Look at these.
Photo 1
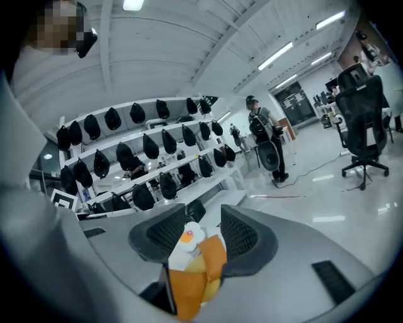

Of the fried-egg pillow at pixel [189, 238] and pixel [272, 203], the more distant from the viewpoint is pixel [272, 203].
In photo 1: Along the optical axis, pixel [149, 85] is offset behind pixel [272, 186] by 260 mm.
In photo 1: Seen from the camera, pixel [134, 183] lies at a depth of 727 mm.
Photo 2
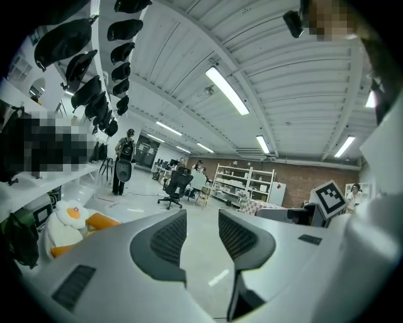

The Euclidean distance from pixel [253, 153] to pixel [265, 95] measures 2954 mm.
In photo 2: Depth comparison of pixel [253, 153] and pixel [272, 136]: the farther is pixel [253, 153].
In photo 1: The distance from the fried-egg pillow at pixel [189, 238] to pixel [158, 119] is 1395 mm.
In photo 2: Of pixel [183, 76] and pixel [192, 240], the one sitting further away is pixel [183, 76].
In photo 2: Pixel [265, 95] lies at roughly 1550 mm from the camera.
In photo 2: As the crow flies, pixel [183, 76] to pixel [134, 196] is 3046 mm.
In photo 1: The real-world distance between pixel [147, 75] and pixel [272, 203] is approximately 3067 mm.
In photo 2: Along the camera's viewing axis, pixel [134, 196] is 1994 mm out.
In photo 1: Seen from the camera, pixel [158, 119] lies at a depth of 1160 mm.
